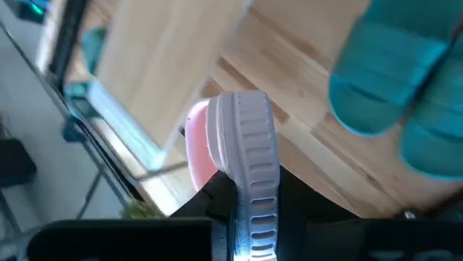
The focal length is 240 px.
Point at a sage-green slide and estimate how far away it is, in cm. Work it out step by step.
Pixel: (398, 43)
Endpoints: (353, 28), (426, 79)
Apparent size = √((426 - 353)² + (79 - 28)²) = 89 px
Real size ≈ 10.3 cm
Distance from the camera = focal length × real size / apparent size = 240 × 10.3 / 89 = 27.8 cm
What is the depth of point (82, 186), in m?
2.437
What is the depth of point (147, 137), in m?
0.353
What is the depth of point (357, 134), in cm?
33.9
